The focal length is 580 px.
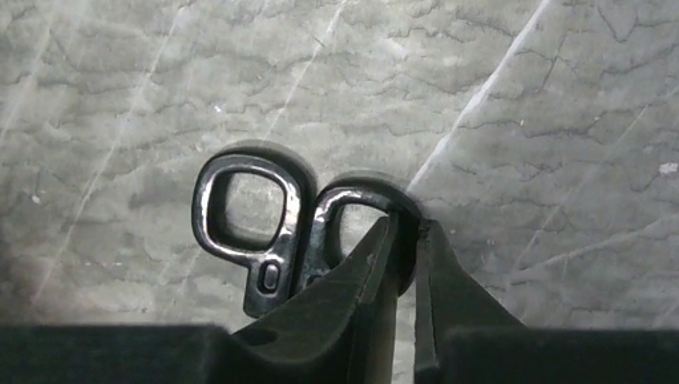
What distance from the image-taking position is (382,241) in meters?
0.123

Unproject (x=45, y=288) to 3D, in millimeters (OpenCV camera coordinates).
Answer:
(-87, 29, 190)

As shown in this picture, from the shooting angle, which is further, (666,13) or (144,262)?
(144,262)

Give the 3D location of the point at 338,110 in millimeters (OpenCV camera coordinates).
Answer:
(0, -21, 149)

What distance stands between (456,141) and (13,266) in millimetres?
139

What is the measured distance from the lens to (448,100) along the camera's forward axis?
0.461 feet

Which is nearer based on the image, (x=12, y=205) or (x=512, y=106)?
(x=512, y=106)

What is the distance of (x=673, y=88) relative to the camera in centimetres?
12.5

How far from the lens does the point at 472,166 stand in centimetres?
14.4

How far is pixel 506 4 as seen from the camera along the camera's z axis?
0.130 m

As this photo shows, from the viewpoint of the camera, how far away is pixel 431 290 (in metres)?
0.094

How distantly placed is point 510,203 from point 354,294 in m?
0.067

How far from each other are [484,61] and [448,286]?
64 millimetres

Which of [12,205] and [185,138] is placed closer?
[185,138]

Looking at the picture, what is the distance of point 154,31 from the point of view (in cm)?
15.5

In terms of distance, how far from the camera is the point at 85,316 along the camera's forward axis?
7.48 inches

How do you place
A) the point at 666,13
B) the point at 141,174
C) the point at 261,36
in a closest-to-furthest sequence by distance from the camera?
the point at 666,13 → the point at 261,36 → the point at 141,174

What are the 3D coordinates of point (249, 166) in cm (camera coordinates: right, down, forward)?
(-2.3, -0.7, 15.7)

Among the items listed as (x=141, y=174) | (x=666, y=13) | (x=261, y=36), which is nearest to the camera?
(x=666, y=13)

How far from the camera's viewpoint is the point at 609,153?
13.4 centimetres

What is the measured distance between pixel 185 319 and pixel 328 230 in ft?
0.183

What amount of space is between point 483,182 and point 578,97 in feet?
0.105

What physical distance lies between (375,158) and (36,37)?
96 mm
